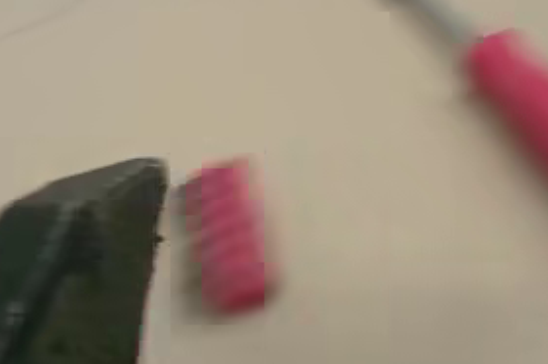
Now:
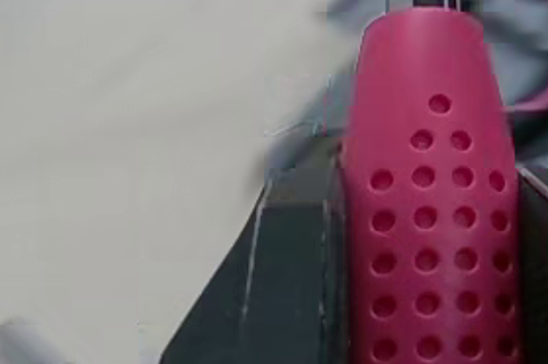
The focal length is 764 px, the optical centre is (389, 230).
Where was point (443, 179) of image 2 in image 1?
moved
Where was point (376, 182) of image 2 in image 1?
moved
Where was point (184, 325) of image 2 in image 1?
on the gripper
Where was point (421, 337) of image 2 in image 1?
moved
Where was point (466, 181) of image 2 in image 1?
moved
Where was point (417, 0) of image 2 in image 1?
moved
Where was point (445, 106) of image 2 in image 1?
moved
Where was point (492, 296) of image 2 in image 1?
moved
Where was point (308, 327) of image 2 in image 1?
on the gripper
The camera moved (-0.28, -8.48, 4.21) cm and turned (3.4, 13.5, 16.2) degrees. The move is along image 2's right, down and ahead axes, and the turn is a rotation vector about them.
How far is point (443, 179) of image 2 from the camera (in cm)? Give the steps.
Match in image 1: it moved, so can't triangulate
Estimated depth ≈ 8.2 cm
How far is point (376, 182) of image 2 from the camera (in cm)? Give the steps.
Match in image 1: it moved, so can't triangulate
Estimated depth ≈ 8.5 cm
